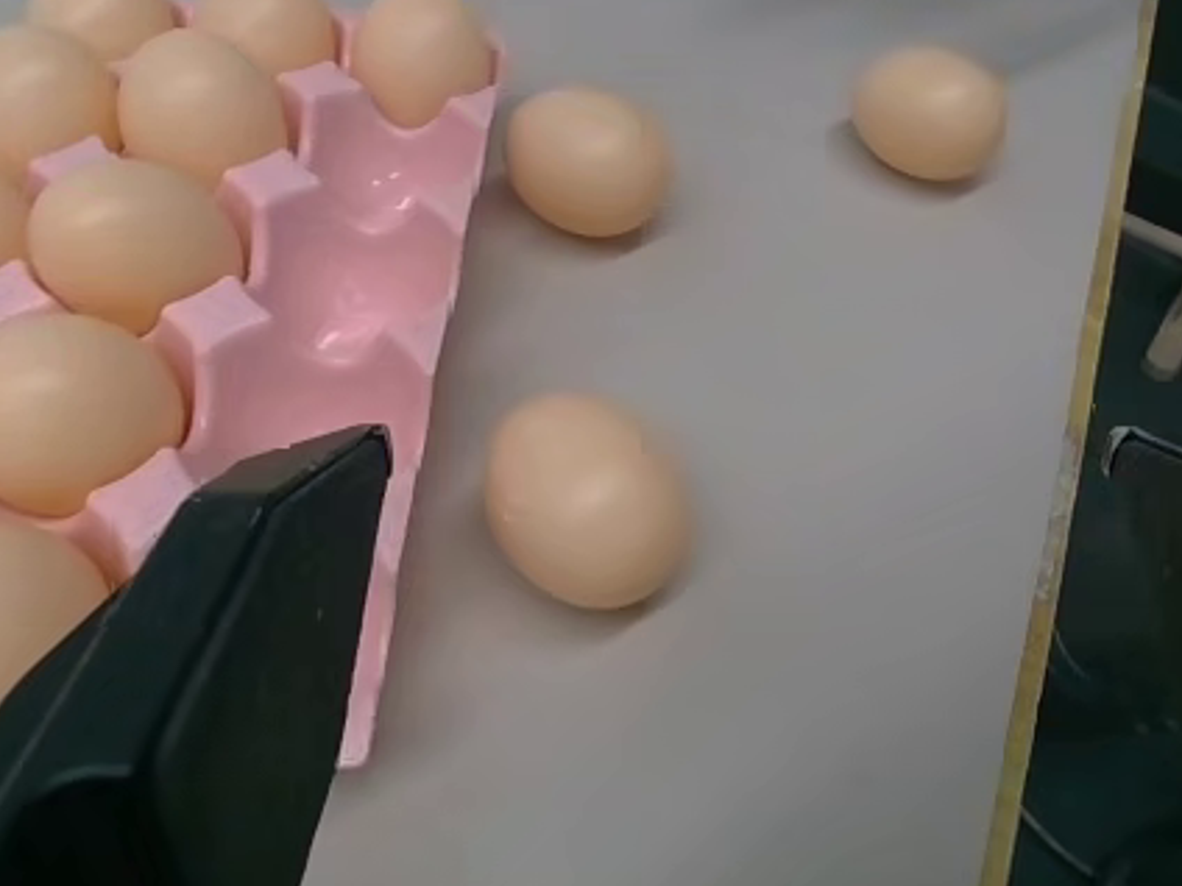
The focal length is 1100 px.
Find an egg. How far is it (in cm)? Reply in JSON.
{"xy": [54, 405], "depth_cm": 19.2}
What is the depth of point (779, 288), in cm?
29.1
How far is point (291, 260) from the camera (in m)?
0.25
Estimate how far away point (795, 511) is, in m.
0.24
